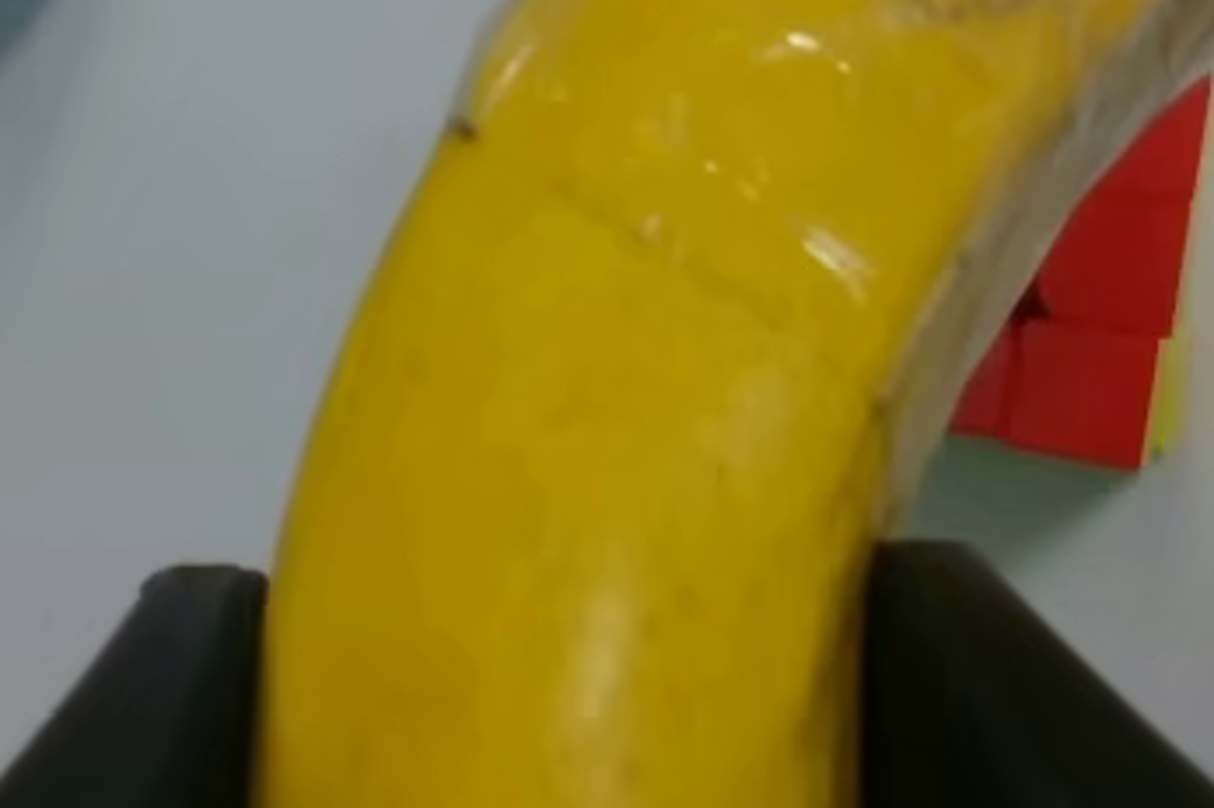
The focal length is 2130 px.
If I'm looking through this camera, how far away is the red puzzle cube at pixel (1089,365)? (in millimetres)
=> 287 millimeters
